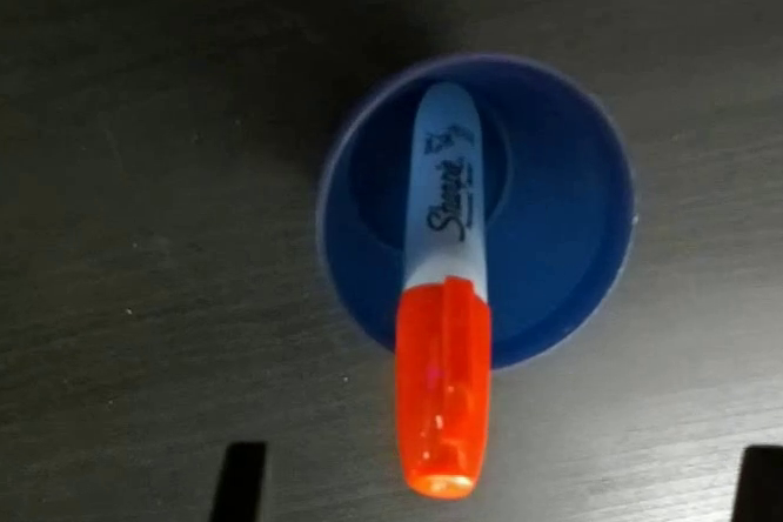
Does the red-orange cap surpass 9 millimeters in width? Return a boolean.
True

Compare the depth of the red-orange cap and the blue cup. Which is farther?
The blue cup.

